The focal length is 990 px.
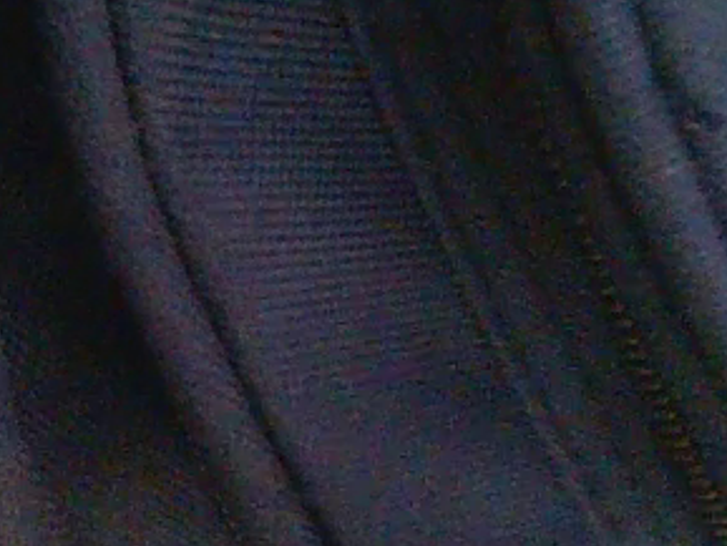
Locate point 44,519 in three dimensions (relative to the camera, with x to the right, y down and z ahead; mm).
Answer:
(-28, 21, 82)

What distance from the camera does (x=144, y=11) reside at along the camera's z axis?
0.075m

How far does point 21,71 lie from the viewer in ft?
0.247

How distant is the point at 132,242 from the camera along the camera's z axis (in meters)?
0.079

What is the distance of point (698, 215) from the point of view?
92 millimetres

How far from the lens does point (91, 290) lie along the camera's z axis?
8.3 centimetres

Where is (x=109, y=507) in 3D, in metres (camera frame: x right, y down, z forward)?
(-0.023, 0.022, 0.088)

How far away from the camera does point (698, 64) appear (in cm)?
9.1

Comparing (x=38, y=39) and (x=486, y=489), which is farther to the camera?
(x=486, y=489)

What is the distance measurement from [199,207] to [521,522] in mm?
49

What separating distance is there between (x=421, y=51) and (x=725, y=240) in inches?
1.27

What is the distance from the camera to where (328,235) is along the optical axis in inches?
3.44

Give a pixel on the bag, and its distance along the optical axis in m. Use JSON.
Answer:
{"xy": [237, 250], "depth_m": 0.083}

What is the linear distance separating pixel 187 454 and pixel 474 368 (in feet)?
0.096

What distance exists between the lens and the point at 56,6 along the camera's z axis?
0.071m
